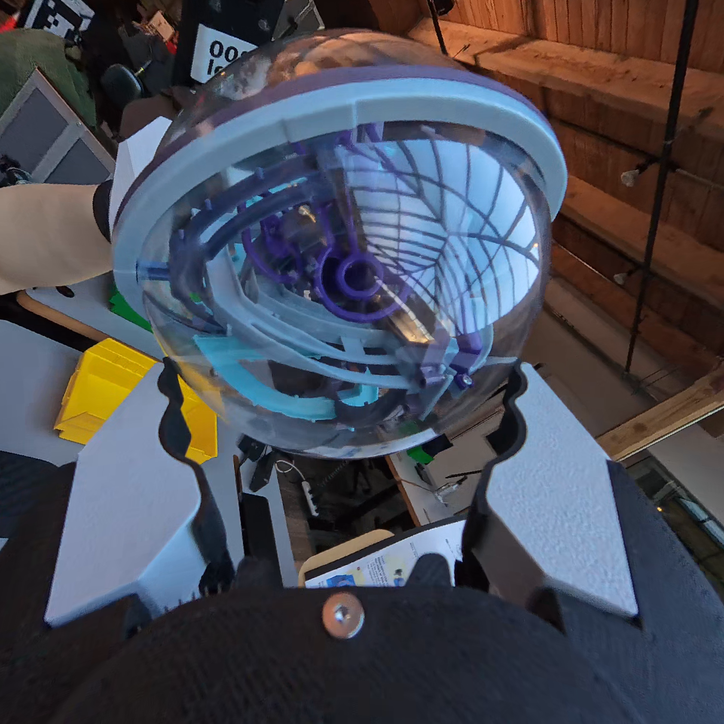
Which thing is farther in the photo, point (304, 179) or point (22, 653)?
point (304, 179)

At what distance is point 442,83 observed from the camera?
7.4cm

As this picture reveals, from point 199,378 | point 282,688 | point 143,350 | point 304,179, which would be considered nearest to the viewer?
point 282,688

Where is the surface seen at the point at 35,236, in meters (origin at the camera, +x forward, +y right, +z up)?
(0.277, -0.270, 0.102)

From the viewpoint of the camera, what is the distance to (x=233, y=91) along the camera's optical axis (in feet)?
0.27

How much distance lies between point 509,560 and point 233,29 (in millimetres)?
268

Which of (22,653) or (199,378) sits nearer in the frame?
(22,653)

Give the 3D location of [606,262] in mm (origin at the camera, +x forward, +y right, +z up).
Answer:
(4182, 2807, 1130)

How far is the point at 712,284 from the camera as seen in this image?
2.71 m

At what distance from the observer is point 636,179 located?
3051 mm

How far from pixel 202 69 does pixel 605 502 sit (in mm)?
276

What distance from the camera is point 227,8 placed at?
0.596 feet

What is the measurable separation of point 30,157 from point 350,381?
897 millimetres

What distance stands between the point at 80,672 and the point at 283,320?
7.7 cm

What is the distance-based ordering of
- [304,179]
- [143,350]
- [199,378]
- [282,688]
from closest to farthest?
[282,688]
[304,179]
[199,378]
[143,350]

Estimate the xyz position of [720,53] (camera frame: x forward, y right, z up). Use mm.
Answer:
(2012, 1917, 1650)

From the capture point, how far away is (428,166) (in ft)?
0.28

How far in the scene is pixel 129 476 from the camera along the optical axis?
0.241ft

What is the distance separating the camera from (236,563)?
0.77 metres

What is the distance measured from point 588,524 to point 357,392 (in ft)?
0.22

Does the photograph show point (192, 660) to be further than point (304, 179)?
No

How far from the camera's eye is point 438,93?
0.243 ft

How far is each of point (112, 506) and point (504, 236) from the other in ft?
0.37
